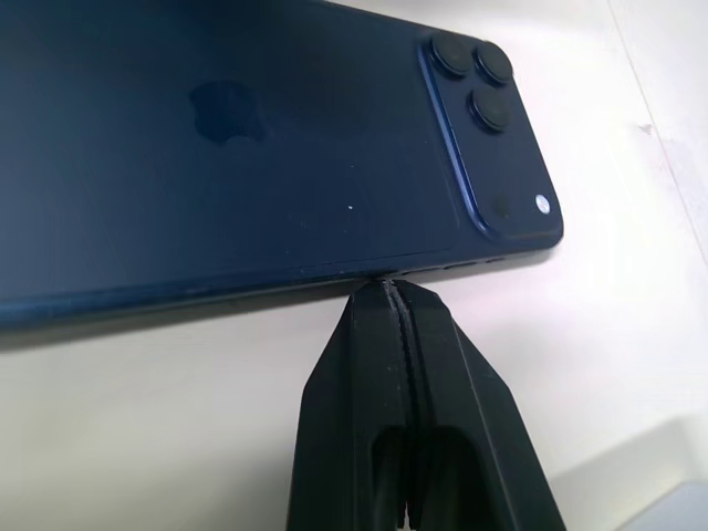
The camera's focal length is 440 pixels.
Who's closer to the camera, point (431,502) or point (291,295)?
point (431,502)
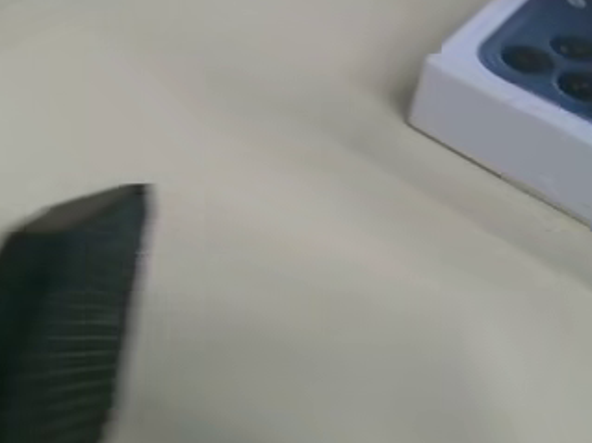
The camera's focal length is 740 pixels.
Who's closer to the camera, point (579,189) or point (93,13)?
point (579,189)
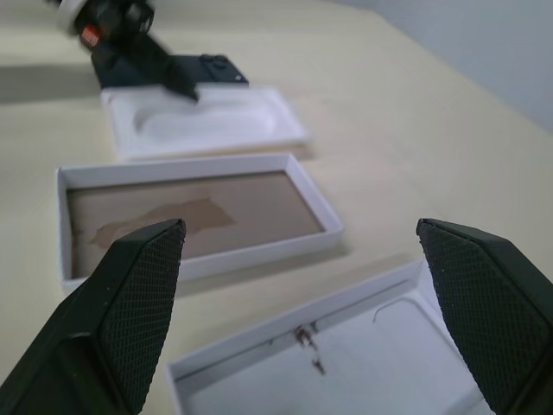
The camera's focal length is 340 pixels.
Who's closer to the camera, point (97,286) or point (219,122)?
point (97,286)
